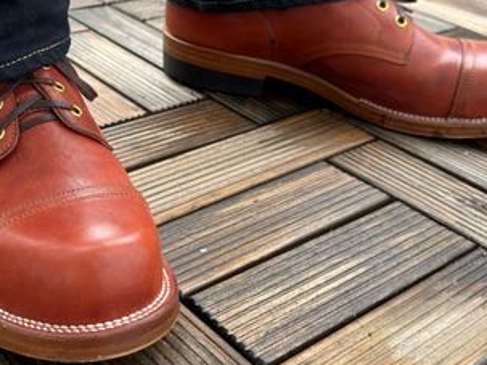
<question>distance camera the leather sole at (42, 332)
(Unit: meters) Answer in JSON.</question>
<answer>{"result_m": 0.584}</answer>
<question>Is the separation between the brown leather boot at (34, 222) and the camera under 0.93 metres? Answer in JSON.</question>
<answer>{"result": true}</answer>
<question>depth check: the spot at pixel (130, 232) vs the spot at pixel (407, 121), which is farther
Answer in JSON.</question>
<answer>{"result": "spot at pixel (407, 121)"}</answer>
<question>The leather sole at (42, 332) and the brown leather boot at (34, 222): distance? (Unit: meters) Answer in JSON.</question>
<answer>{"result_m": 0.058}</answer>
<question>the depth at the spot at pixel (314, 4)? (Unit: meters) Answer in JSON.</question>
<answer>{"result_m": 0.826}</answer>
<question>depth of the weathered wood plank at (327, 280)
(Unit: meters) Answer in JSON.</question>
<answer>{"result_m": 0.663}</answer>
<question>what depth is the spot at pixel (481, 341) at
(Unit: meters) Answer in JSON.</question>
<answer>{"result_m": 0.623}</answer>
